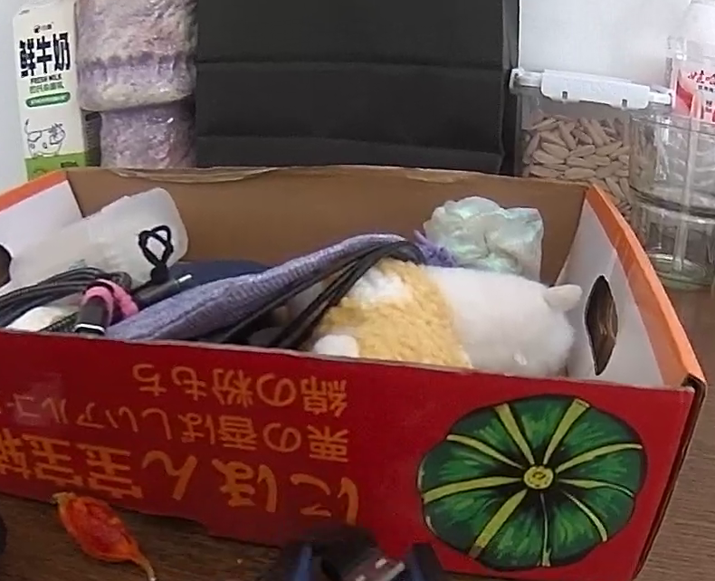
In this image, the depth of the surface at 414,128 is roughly 20in.
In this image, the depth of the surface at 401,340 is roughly 8in.
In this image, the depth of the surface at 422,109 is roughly 20in.
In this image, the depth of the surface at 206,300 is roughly 9in.
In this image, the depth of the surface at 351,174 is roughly 15in.
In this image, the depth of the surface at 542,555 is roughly 7in.
